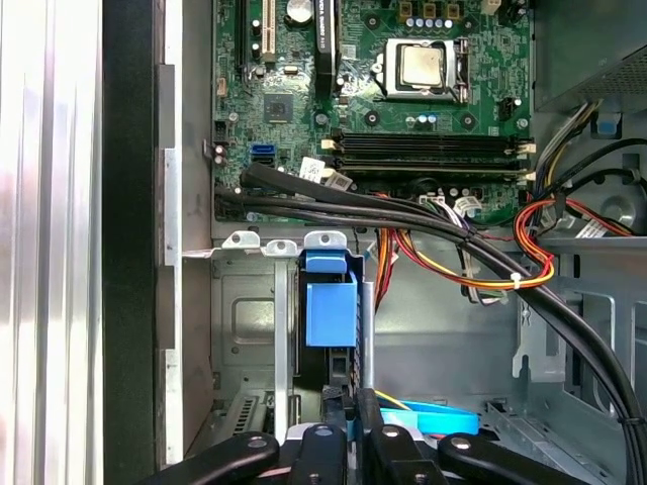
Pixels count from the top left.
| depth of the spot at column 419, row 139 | 11.8 in |
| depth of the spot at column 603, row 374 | 8.0 in |
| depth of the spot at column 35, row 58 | 12.2 in |
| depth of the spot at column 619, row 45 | 9.2 in |
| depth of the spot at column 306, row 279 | 6.6 in |
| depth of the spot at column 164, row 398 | 6.0 in |
